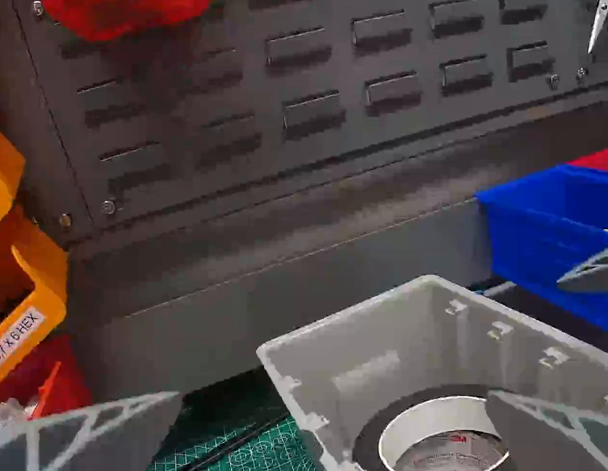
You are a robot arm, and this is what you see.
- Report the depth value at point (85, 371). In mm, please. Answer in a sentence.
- From the viewpoint of this photo, point (85, 371) is 354mm away.
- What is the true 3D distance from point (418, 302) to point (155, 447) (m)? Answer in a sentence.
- Going straight from point (418, 302) to point (155, 447) covers 0.281m.
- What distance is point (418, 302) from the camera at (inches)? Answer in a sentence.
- From the viewpoint of this photo, point (418, 302) is 13.8in away.
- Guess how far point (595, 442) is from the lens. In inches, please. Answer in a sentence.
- The z-distance from the camera to point (595, 442) is 3.0in.
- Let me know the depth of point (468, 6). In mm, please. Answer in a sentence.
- In this image, the depth of point (468, 6) is roughly 397mm.
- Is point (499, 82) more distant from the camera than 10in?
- Yes.
